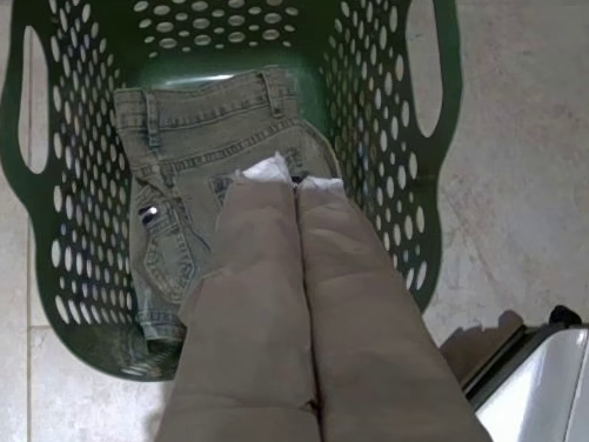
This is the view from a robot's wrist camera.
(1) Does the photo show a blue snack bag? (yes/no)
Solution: no
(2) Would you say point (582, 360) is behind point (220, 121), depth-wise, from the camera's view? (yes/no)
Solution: no
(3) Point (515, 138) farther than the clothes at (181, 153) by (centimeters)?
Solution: 11.8 cm farther.
